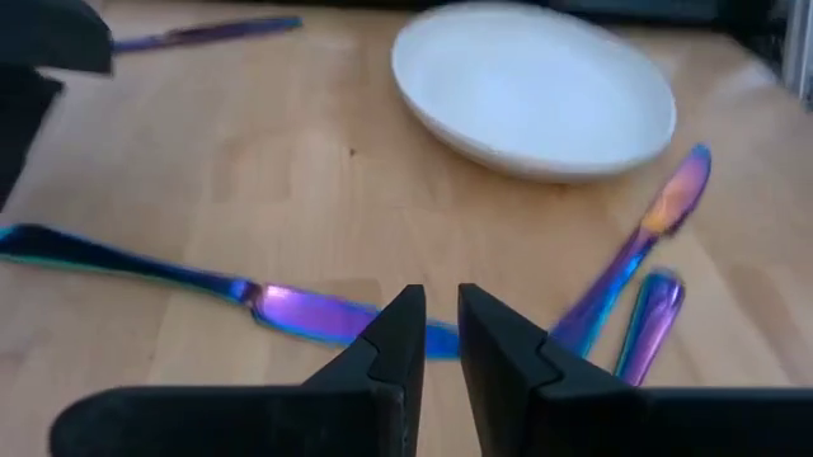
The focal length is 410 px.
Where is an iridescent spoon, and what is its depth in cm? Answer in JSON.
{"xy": [662, 292], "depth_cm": 21.0}
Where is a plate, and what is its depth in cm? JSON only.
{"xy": [543, 97], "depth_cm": 30.1}
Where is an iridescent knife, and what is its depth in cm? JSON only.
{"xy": [577, 329], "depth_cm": 19.2}
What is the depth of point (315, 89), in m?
0.288
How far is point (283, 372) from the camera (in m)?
0.168
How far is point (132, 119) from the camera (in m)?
0.251
